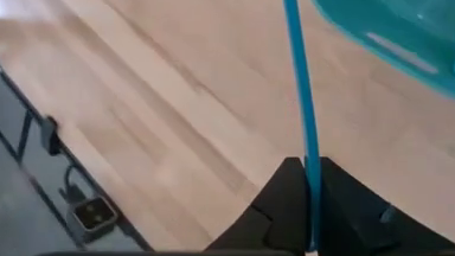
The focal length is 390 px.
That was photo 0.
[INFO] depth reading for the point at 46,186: 244.8 centimeters
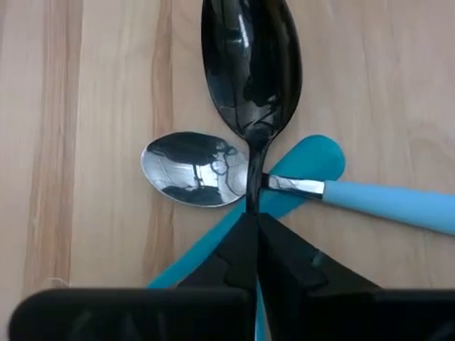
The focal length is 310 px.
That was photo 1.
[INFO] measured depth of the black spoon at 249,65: 11.5 centimeters
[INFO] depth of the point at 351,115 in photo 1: 12.1 centimeters
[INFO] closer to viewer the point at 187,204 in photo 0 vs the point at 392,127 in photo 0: The point at 392,127 in photo 0
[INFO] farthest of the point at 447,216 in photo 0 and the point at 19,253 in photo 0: The point at 19,253 in photo 0
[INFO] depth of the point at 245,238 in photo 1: 8.3 centimeters
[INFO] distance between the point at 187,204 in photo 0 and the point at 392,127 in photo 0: 24.7 centimeters
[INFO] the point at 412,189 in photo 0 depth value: 28.3 centimeters
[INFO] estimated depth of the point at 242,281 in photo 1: 6.0 centimeters
